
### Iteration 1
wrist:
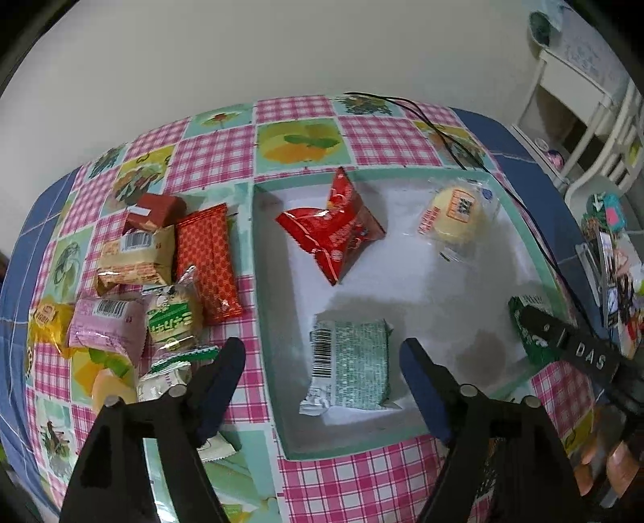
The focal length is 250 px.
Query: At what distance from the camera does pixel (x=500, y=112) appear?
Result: About 38.6 centimetres from the camera.
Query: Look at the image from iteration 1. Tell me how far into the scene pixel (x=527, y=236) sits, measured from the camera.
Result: Pixel (x=527, y=236) sits about 21.0 centimetres away.
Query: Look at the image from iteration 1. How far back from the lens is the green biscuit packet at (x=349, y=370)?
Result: The depth is 15.0 centimetres.

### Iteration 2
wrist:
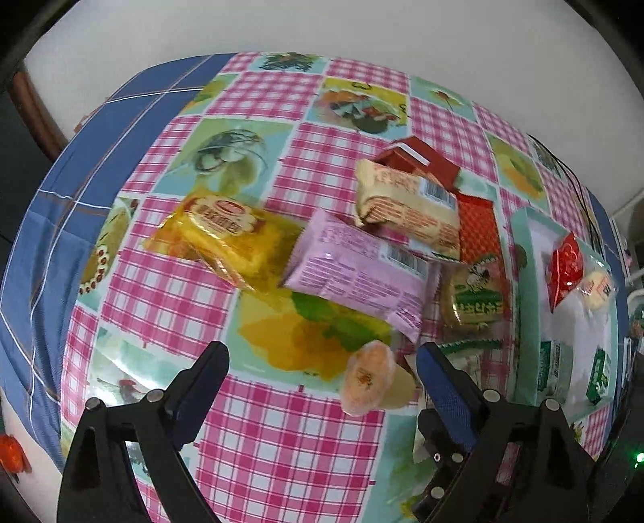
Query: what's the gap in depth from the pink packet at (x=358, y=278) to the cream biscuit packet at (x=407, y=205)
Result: It's 2.3 centimetres farther away.
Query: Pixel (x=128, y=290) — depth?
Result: Around 16.0 centimetres.
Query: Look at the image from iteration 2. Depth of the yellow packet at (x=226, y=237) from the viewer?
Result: Looks like 13.2 centimetres.
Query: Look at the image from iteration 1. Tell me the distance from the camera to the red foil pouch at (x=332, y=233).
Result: About 18.0 centimetres.

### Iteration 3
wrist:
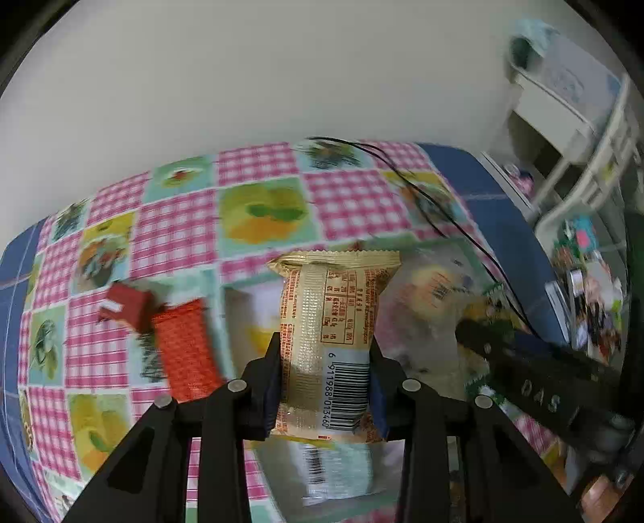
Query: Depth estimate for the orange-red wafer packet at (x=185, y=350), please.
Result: 20.0 centimetres, roughly.
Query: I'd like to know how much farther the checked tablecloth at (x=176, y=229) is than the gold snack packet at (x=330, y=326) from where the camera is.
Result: It's 17.2 centimetres deeper.
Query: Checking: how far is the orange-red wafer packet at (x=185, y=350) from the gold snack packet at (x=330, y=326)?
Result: It's about 17.2 centimetres.

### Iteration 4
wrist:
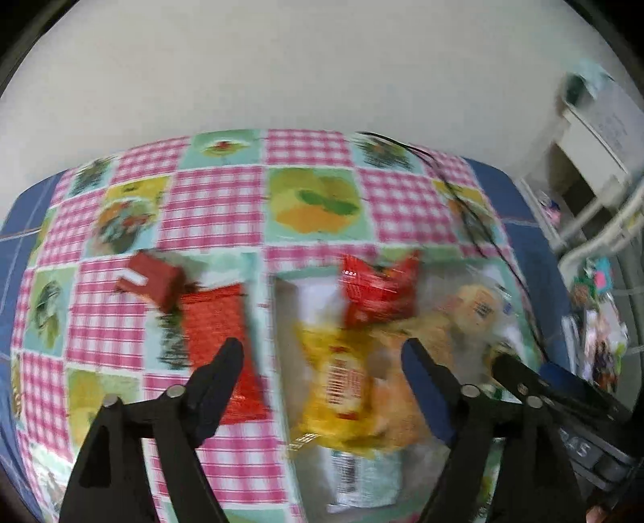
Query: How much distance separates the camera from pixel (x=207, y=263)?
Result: About 22.9 centimetres from the camera.
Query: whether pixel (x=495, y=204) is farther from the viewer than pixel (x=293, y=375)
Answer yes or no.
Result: yes
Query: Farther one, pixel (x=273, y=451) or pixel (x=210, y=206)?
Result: Pixel (x=210, y=206) is the farther one.

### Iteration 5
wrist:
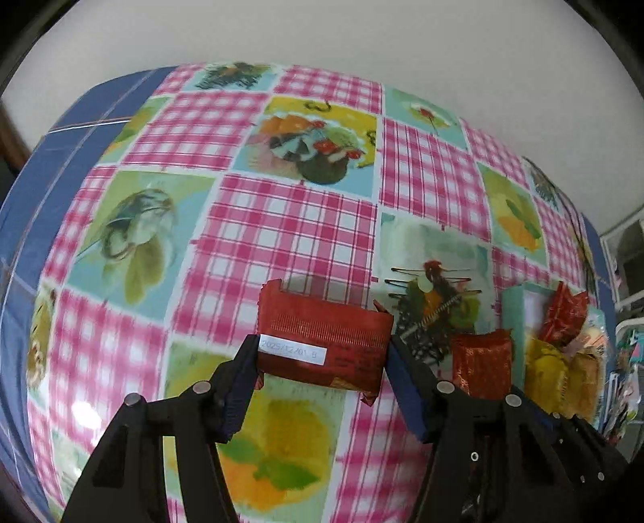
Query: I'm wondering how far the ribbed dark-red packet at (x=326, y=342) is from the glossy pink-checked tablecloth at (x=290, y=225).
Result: They're about 9.2 centimetres apart.
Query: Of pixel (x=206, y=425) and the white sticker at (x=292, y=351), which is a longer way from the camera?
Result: Looks like the white sticker at (x=292, y=351).
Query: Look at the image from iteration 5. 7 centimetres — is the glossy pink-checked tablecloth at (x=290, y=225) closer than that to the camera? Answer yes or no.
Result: no
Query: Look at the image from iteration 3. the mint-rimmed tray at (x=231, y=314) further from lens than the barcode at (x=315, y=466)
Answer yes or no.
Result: yes
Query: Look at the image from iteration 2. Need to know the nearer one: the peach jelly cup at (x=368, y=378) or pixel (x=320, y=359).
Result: Closer: the peach jelly cup at (x=368, y=378)
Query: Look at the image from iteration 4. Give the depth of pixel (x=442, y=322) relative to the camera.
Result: Somewhere near 17.0 centimetres.
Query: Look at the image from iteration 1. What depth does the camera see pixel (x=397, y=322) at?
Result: Maybe 19.2 centimetres.
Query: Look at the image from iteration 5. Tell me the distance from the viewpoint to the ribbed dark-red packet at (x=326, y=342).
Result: Estimated at 10.8 centimetres.
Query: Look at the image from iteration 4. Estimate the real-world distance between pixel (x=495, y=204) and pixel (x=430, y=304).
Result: About 28.2 centimetres apart.
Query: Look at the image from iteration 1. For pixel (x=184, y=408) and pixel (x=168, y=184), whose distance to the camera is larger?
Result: Pixel (x=168, y=184).
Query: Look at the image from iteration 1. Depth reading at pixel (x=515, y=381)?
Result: Estimated at 16.5 centimetres.
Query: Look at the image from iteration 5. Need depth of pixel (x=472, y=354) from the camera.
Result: It's roughly 11.8 centimetres from the lens.
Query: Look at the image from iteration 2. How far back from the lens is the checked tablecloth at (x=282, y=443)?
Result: Depth: 13.8 centimetres.
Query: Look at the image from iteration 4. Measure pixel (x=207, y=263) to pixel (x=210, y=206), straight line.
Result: Somewhere around 7.1 centimetres.
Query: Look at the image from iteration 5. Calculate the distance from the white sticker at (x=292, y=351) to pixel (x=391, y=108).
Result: They're about 27.8 centimetres apart.
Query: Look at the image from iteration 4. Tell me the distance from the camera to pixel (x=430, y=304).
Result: It's about 24.5 centimetres away.
